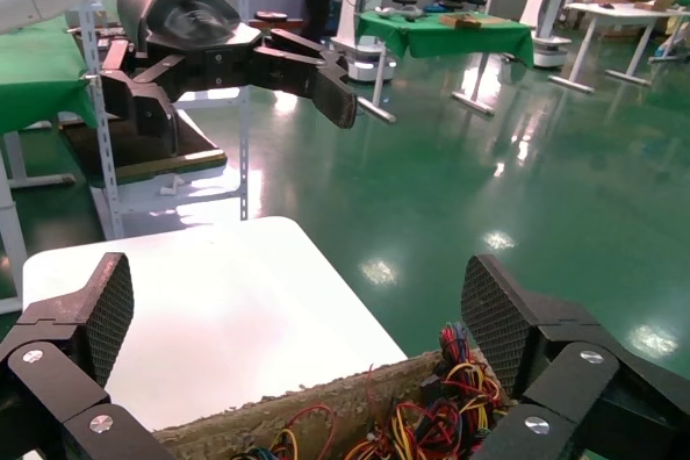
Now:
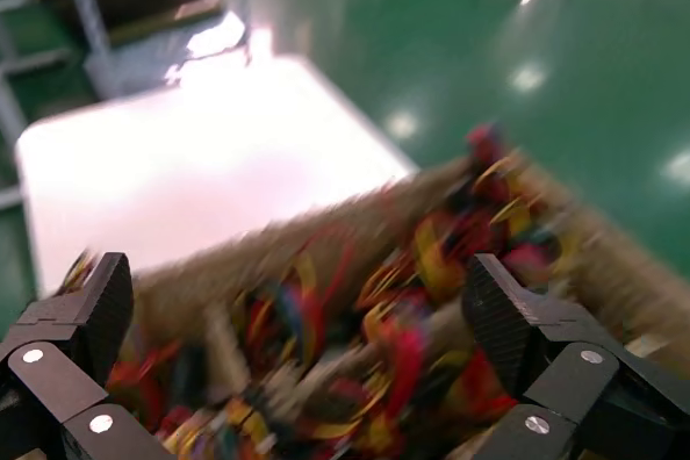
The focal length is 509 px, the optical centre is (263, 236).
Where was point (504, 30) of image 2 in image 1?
[475, 201]
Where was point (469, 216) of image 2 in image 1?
[436, 403]
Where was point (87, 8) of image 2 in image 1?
[105, 146]
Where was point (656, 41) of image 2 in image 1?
[609, 226]
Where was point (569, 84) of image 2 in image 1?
[534, 256]
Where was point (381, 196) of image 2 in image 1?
[360, 375]
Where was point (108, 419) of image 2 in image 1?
on the gripper
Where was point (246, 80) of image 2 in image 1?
[243, 233]
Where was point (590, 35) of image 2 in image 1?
[551, 214]
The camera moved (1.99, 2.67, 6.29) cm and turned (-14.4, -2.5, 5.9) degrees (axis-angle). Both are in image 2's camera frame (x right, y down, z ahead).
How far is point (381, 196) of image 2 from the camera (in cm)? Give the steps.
In image 1: (360, 375)
Lens distortion: small
With the camera's turn undone = (360, 375) rotated by (14.4, 2.5, -5.9) degrees = (387, 233)
Shift in y = 233 - 196 = 37 px
Pixels from centre = 233 - 236 = -3 px
Depth = (focal length * move down - pixels from centre * move ahead) / shift = (509 * 2.67 - (-3) * 6.29) / 37 = (1359.03 - (-18.87)) / 37 = 1377.9 / 37 = 37.2 cm
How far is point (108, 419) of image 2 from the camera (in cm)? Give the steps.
In image 1: it moves with the camera, so can't triangulate
Estimated depth ≈ 8.1 cm
